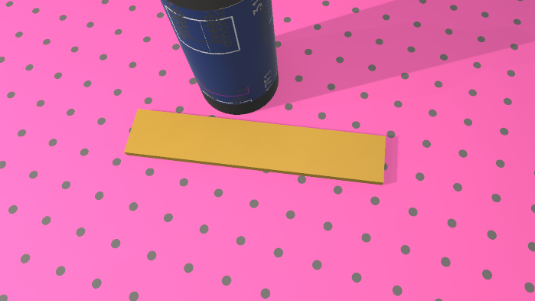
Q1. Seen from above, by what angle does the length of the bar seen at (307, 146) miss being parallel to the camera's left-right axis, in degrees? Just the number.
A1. 9

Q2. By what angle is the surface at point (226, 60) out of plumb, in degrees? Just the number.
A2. 0

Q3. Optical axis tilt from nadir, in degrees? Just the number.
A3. 23

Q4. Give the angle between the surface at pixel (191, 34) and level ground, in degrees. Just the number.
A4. 90

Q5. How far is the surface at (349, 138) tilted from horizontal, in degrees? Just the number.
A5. 0

